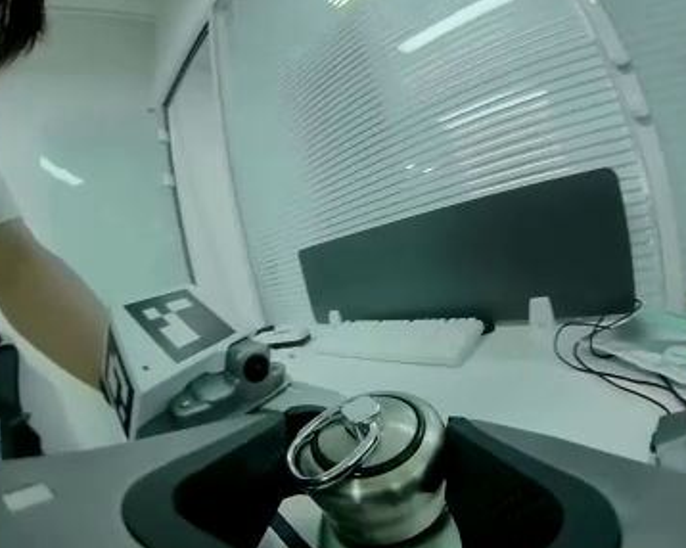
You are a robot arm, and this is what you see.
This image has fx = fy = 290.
The surface at [468, 196] sits 52.7 centimetres from the camera.
The picture puts the lid at pixel [380, 449] at a depth of 7.5 centimetres.
The surface at [196, 31] has a depth from the camera of 123.1 centimetres.
The camera sees the surface at [273, 269] at a depth of 104.1 centimetres.
The camera depth at the surface at [181, 43] is 136.9 centimetres.
The actual distance between the lid at pixel [380, 449] and the surface at [181, 43] is close to 218.0 centimetres.
The range from the camera to the surface at [131, 167] is 164.5 centimetres.
